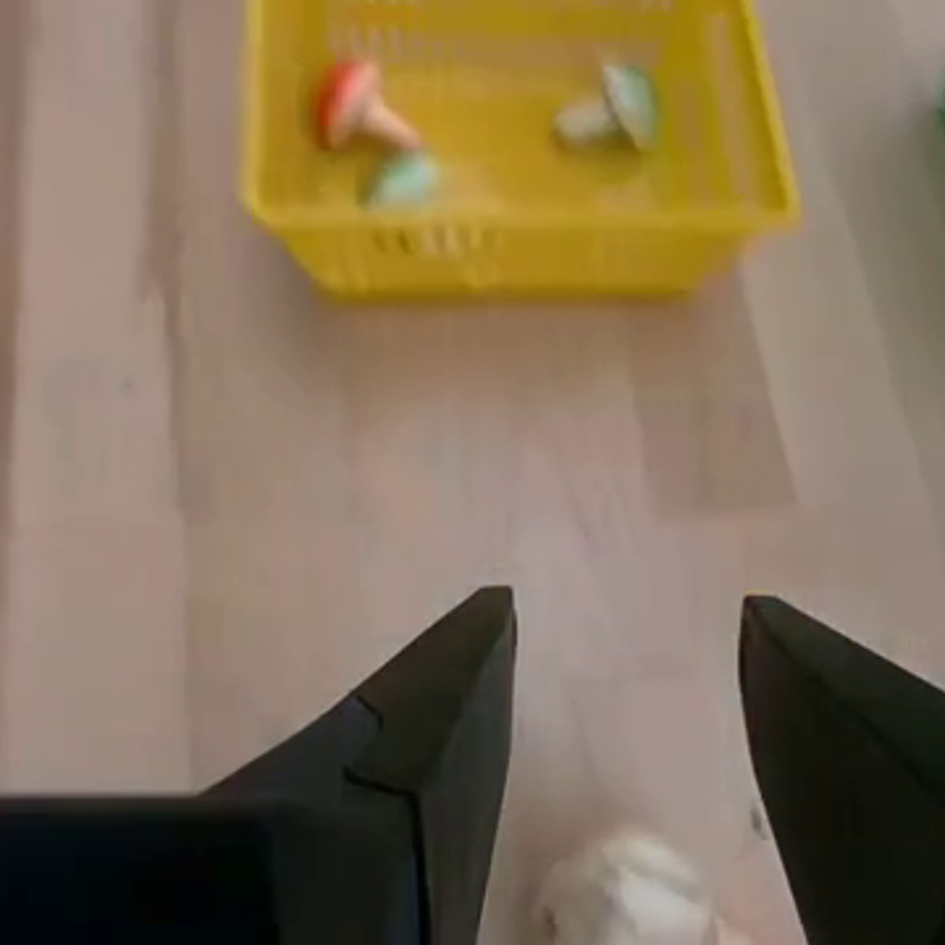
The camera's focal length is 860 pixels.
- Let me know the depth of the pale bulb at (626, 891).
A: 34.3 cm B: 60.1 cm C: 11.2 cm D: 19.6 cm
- D
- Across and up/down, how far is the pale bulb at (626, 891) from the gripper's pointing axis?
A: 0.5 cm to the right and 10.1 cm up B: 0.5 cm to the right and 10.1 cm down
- B
